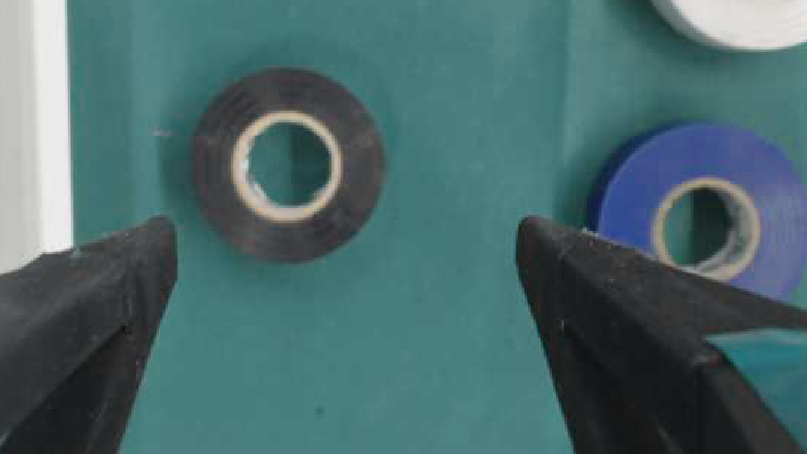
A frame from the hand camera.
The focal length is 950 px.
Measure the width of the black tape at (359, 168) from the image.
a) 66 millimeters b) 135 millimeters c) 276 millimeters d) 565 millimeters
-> a
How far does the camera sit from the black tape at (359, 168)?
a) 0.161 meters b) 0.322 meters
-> b
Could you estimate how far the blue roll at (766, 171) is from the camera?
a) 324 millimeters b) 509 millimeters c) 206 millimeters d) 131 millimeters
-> a
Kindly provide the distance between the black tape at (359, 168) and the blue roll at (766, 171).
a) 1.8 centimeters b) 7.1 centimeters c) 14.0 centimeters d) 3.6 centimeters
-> c
